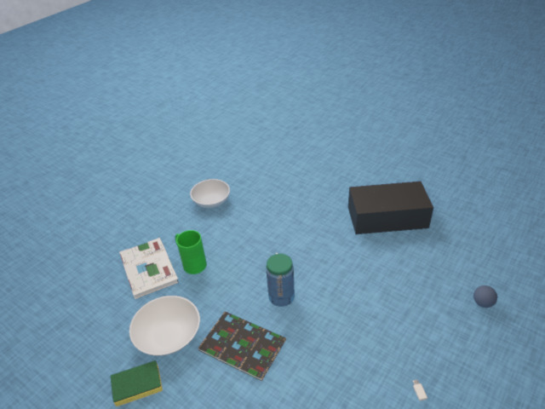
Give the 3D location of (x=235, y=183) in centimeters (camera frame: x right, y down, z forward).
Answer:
(-12.9, -7.3, 168.0)

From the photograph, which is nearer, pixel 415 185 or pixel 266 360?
pixel 266 360

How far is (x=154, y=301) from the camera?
1253 mm

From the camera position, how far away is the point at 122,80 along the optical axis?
7.635 ft

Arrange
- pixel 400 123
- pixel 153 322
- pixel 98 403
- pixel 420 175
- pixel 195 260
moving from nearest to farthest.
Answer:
pixel 98 403
pixel 153 322
pixel 195 260
pixel 420 175
pixel 400 123

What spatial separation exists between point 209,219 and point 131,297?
14.10 inches

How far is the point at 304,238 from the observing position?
146.3 centimetres

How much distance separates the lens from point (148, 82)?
7.542 feet

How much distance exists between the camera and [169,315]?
1.262m

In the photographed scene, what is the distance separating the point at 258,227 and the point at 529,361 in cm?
80.6

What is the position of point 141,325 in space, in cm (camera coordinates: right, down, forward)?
(-33.3, 30.9, 122.6)

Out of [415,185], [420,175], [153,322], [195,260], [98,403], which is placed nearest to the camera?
[98,403]

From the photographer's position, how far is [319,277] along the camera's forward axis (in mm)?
1345

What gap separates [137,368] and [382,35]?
2.132 meters

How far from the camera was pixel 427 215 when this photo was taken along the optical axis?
56.22 inches

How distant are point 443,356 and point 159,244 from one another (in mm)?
843

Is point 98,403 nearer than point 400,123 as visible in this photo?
Yes

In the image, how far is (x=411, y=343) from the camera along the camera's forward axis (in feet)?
3.849

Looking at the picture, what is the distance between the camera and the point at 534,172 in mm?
1641

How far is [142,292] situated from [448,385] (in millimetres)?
807

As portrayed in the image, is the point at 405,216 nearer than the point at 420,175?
Yes

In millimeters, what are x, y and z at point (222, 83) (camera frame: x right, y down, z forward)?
(-233, -568, 2253)

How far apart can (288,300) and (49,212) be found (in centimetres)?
89.3
